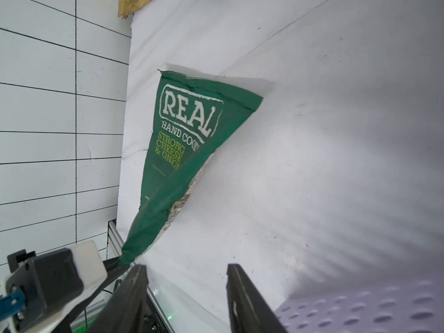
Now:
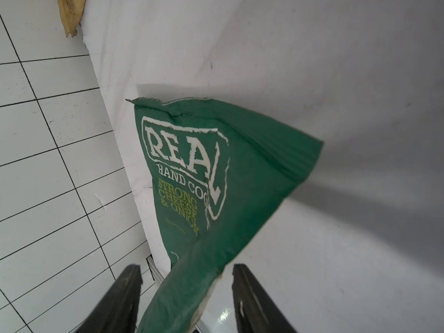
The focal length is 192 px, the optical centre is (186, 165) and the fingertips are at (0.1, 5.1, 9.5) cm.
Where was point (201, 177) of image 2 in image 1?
[195, 129]
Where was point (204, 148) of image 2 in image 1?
[203, 109]
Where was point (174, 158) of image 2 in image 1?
[179, 116]
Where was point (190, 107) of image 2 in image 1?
[203, 84]
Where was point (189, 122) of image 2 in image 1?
[200, 92]
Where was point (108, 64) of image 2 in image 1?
[148, 51]
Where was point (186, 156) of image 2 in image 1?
[189, 114]
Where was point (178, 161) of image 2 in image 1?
[182, 118]
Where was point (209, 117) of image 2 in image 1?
[213, 91]
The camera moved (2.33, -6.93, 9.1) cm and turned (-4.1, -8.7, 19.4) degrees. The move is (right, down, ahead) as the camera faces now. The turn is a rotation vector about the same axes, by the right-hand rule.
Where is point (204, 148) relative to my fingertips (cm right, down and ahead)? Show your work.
In image 1: (203, 109)
Lens distortion: small, but non-square pixels can throw off triangulation
Estimated depth ≈ 13.0 cm
Right of the camera = (x - centre x) * depth / focal length = (204 - 186) * 13.0 / 192 = 1.2 cm
Down from the camera = (y - centre y) * depth / focal length = (148 - 165) * 13.0 / 192 = -1.2 cm
Offset = (right, down, depth) - fingertips = (1.2, -1.2, 13.0) - (0.1, 5.1, 9.5) = (1.1, -6.3, 3.5) cm
Would closing now pinch that exact spot? no
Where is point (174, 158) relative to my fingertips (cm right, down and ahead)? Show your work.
In image 1: (179, 116)
Lens distortion: small, but non-square pixels can throw off triangulation
Estimated depth ≈ 16.7 cm
Right of the camera = (x - centre x) * depth / focal length = (174 - 186) * 16.7 / 192 = -1.0 cm
Down from the camera = (y - centre y) * depth / focal length = (158 - 165) * 16.7 / 192 = -0.6 cm
Offset = (right, down, depth) - fingertips = (-1.0, -0.6, 16.7) - (0.1, 5.1, 9.5) = (-1.1, -5.7, 7.2) cm
Would closing now pinch that exact spot? no
